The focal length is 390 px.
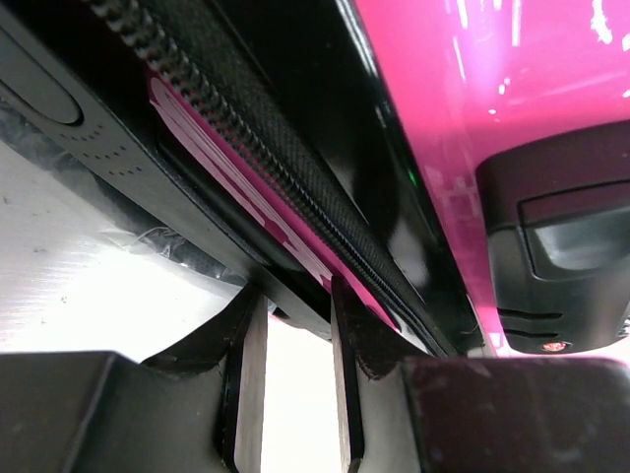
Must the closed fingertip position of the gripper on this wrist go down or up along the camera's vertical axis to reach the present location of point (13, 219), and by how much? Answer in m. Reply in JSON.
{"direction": "up", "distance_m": 0.024}

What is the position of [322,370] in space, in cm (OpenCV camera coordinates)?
(0.4, 10.8, 32.6)

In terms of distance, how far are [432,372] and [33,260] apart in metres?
0.15

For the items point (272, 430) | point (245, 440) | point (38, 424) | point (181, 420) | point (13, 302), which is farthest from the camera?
point (272, 430)

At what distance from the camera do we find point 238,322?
9.6 centimetres

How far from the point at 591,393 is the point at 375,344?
0.05 meters

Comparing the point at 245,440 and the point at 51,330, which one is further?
the point at 51,330

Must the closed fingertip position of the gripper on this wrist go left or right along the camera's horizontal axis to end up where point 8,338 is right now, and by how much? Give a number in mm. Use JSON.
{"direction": "left", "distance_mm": 100}

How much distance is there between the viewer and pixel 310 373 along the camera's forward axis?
0.31 metres

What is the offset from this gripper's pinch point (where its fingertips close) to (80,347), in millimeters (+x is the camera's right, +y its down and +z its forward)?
(-89, 26, 2)

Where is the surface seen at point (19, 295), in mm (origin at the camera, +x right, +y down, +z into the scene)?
(-105, 19, 134)

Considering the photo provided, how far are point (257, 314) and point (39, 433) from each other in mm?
73

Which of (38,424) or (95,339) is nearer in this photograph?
(38,424)

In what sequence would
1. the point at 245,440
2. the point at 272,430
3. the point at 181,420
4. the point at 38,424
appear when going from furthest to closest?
the point at 272,430 > the point at 245,440 > the point at 181,420 > the point at 38,424

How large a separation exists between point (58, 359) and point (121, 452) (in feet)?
0.04

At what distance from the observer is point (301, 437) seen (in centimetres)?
29.0

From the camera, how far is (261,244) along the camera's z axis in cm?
11.8

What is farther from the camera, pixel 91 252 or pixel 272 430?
pixel 272 430

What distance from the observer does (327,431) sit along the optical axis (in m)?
0.33

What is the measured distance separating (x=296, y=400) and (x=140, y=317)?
0.15 m

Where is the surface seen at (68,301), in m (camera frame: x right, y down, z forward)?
(-0.098, 0.023, 0.149)

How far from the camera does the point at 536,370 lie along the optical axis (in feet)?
0.11

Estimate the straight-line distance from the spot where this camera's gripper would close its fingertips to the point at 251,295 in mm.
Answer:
32

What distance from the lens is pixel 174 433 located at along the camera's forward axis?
5.4cm

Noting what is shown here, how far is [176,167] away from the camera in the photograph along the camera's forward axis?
0.09m

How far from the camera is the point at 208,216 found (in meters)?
0.10
